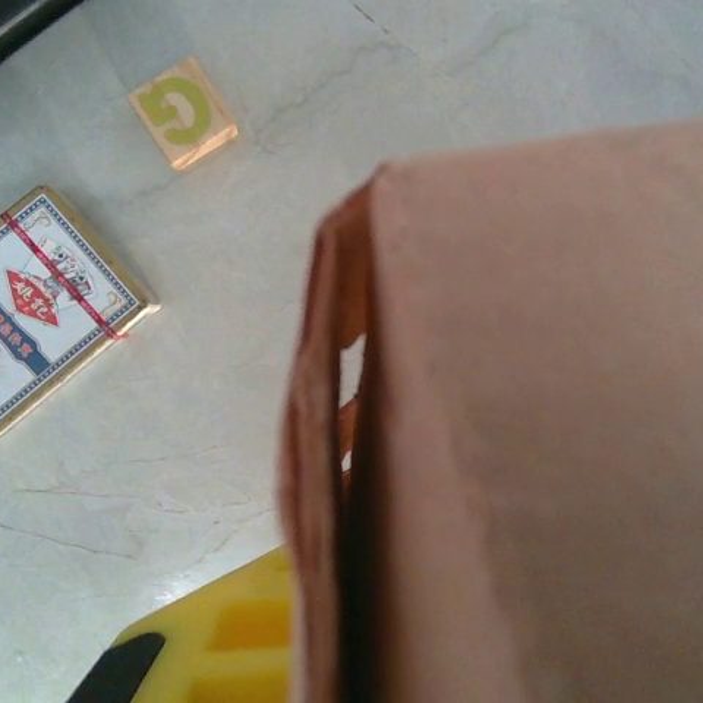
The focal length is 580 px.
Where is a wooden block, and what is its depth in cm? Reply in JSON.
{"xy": [185, 116], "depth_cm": 21.5}
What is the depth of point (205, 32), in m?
0.227
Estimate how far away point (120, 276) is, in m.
0.215
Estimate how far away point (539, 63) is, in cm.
24.3
